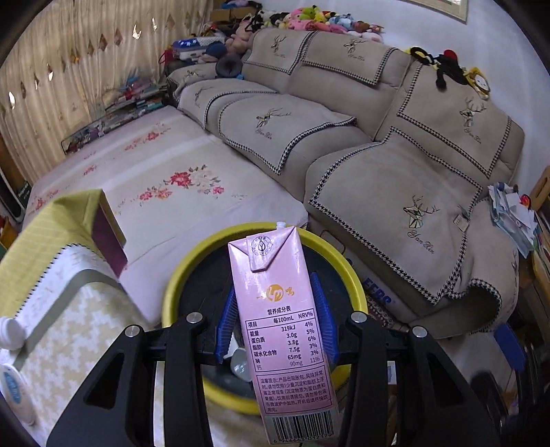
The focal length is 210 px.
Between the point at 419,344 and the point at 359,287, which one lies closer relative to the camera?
the point at 419,344

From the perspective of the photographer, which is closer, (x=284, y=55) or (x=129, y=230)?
(x=129, y=230)

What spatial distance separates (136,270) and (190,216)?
13.25 inches

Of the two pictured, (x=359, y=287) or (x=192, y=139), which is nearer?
(x=359, y=287)

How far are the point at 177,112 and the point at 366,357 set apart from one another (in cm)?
214.6

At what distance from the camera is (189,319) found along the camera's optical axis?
7.4cm

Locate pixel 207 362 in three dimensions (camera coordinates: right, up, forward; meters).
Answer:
(-0.024, -0.049, 0.063)

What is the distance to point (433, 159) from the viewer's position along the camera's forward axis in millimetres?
778

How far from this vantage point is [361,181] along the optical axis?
687 millimetres

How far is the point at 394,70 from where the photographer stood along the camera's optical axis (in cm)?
78.6

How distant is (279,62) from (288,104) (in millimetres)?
620

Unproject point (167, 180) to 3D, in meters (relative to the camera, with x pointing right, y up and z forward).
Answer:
(-0.579, 0.257, 1.038)

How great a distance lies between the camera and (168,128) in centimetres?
142.2

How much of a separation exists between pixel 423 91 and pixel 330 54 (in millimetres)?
635

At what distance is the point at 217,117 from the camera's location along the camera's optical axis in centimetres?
114.0

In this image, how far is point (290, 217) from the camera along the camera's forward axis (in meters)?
0.908

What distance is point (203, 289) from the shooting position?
25.4cm
